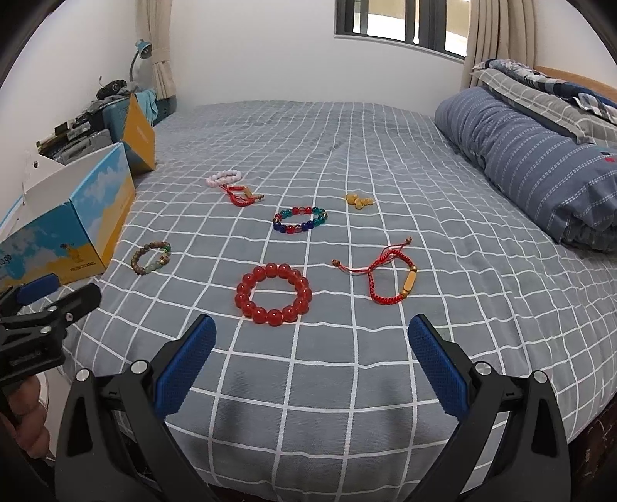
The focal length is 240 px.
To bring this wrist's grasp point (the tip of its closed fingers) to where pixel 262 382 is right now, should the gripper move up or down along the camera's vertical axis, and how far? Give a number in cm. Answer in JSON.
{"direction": "down", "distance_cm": 6.0}

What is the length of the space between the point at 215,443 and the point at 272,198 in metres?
0.326

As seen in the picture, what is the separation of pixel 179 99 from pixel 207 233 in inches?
55.58

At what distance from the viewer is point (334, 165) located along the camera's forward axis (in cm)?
50.3

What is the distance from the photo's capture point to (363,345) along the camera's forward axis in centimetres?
18.3

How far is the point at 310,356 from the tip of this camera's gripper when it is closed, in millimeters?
63

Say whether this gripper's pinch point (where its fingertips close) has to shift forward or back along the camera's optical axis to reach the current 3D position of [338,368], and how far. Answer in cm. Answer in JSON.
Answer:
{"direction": "forward", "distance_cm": 3.7}

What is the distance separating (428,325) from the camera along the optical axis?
0.316 ft

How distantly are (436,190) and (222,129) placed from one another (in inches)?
33.01

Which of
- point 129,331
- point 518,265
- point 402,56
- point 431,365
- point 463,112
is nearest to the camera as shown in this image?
point 431,365

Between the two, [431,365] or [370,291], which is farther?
[370,291]

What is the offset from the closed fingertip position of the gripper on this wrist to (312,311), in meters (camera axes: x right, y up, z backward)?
(-0.004, -0.017, -0.079)

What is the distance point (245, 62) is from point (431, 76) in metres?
0.985

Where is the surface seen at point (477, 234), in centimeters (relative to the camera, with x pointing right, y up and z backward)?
(24.8, 2.6, -30.1)

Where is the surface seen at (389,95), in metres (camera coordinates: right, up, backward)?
(0.381, 0.805, -0.990)

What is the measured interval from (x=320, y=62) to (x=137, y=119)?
964 mm

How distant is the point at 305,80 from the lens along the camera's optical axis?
100.0cm

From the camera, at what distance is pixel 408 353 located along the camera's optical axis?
176 mm

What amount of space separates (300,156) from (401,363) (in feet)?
1.668

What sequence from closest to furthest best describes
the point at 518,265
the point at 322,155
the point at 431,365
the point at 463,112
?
1. the point at 431,365
2. the point at 518,265
3. the point at 322,155
4. the point at 463,112

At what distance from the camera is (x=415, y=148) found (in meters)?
0.699

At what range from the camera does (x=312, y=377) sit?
159mm

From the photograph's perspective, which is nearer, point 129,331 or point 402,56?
point 129,331

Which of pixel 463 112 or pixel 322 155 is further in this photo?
pixel 463 112

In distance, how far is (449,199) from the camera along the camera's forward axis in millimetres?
394

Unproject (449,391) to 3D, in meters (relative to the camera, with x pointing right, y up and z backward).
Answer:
(0.048, -0.050, -0.064)

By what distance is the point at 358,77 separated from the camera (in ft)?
3.138
